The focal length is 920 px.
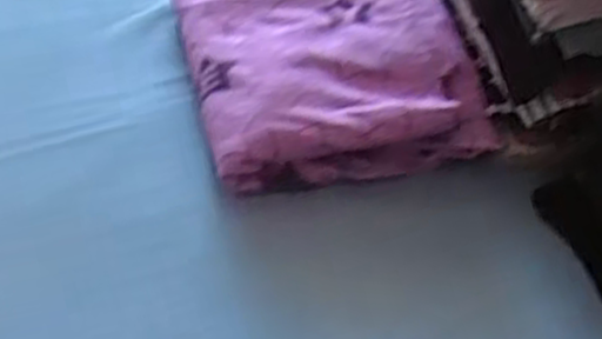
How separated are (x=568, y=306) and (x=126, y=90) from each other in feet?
1.41

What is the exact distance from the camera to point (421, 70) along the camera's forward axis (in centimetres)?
80.3

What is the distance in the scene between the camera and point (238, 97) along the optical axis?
772 millimetres

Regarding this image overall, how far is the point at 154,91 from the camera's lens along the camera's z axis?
0.85 metres

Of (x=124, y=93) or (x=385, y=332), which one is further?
(x=124, y=93)

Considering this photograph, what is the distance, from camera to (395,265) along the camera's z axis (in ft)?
2.37

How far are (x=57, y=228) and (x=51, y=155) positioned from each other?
0.08m

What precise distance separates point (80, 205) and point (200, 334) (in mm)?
153

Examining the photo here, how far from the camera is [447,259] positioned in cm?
72.5

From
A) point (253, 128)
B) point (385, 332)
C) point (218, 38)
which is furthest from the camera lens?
point (218, 38)

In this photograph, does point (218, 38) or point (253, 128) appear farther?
point (218, 38)

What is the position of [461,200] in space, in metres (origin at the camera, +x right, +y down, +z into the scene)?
(0.134, 0.027, 0.776)

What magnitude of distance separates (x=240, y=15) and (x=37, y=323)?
35.1 cm

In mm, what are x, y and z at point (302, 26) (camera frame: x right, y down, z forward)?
(1, -126, 842)

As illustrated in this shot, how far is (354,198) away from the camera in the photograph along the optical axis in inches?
30.71

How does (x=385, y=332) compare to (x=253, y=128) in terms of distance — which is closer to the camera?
(x=385, y=332)

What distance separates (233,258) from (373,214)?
12.9cm

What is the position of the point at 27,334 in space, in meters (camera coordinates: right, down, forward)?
(-0.192, 0.116, 0.636)

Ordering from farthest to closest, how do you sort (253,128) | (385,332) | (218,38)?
1. (218,38)
2. (253,128)
3. (385,332)

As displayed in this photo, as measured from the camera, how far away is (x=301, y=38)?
2.709ft

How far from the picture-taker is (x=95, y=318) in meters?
0.65

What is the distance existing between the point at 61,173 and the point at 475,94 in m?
0.36

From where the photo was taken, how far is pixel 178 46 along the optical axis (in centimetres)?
90.0
